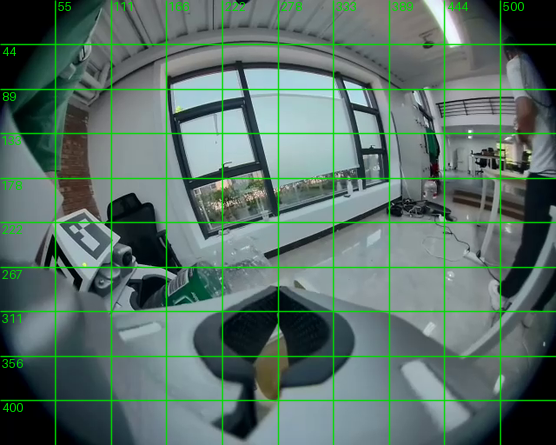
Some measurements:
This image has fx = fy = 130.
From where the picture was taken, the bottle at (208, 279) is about 0.11 metres away.
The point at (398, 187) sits 2.01 metres from the camera.
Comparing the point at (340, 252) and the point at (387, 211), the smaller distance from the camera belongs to the point at (340, 252).
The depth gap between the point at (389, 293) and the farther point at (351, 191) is 1.20 metres.
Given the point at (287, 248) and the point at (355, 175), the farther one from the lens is the point at (355, 175).
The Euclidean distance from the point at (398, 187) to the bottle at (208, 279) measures 3.15 metres.
